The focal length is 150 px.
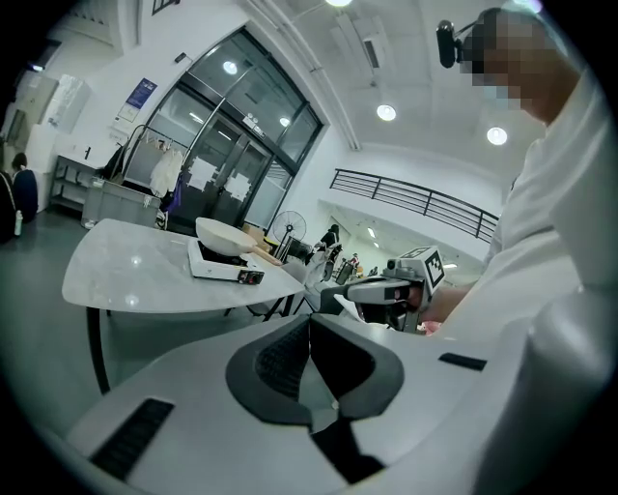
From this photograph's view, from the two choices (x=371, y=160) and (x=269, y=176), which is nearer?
(x=269, y=176)

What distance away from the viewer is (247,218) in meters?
3.480

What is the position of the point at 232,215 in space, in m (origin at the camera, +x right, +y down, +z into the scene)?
(-1.738, -0.678, 3.091)

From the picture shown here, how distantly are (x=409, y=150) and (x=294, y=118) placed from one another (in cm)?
359.5

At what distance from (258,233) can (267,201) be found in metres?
1.004

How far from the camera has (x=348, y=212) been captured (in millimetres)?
4707

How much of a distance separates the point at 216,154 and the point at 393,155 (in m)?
4.853

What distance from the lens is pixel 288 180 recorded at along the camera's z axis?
3961mm

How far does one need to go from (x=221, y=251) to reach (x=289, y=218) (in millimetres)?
2832

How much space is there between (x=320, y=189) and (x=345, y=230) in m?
2.743

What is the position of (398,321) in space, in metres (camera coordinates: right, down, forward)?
(0.148, 0.126, 0.202)

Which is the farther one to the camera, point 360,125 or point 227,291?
point 360,125

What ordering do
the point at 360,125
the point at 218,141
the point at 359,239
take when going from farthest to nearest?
the point at 359,239
the point at 360,125
the point at 218,141

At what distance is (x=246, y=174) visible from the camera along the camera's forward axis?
116.34 inches

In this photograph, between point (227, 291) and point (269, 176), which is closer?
point (227, 291)

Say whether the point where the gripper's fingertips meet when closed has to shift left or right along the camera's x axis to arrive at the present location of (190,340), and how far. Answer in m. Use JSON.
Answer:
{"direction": "left", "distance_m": 0.903}

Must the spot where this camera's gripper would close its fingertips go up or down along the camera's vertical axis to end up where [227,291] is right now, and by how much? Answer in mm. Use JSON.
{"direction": "down", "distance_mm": 133}

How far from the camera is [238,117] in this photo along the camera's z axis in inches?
85.06

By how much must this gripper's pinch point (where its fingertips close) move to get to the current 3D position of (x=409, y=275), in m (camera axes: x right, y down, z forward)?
(0.158, -0.004, 0.099)

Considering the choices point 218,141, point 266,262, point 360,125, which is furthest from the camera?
point 360,125

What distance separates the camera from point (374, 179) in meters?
4.025

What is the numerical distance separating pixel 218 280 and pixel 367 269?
6603 mm

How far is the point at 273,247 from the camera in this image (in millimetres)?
3731

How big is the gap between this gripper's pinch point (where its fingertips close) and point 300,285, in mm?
938

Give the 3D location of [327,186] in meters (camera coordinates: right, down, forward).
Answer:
(0.663, -1.992, 4.741)

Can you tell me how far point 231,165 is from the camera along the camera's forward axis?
261.3 cm

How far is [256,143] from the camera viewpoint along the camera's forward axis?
9.092ft
